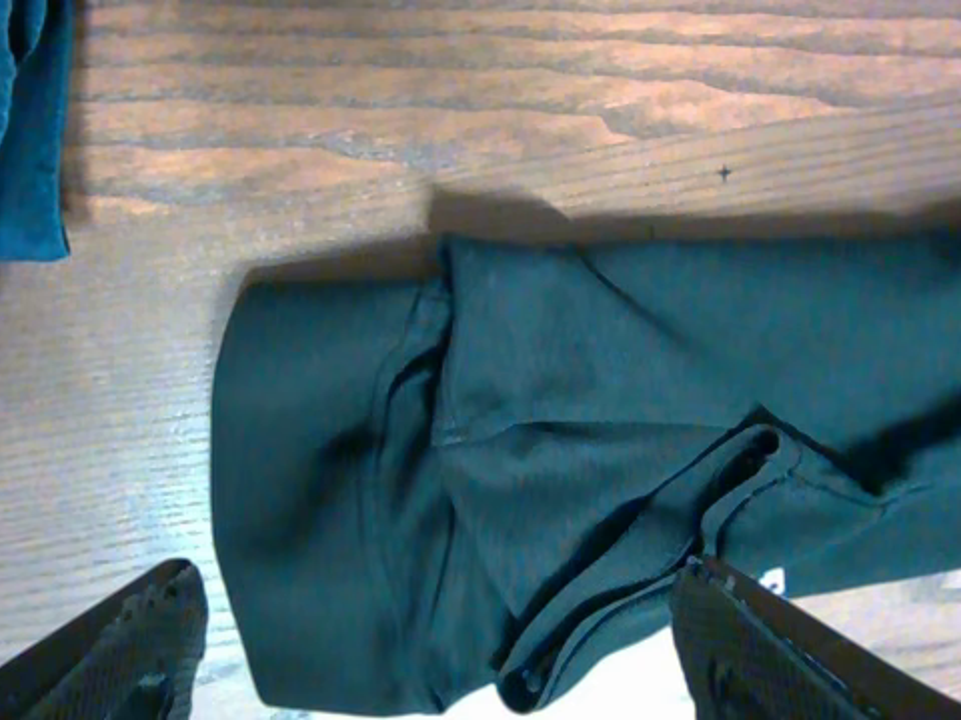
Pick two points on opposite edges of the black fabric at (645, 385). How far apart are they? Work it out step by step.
Real size ≈ 15.5 cm
Edges: (640, 245), (655, 629)
Size in the image = √((655 − 640)² + (629 − 245)²) = 384 px
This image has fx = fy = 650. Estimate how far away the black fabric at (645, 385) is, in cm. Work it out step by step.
Depth = focal length × real size ÷ size in the image = 650 × 15.5 ÷ 384 = 26.2 cm
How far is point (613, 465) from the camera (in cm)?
25.4
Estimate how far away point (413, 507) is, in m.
0.253
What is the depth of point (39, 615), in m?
0.248
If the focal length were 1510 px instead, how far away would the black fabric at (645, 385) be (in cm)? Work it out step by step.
Depth = focal length × real size ÷ size in the image = 1510 × 15.5 ÷ 384 = 61.0 cm
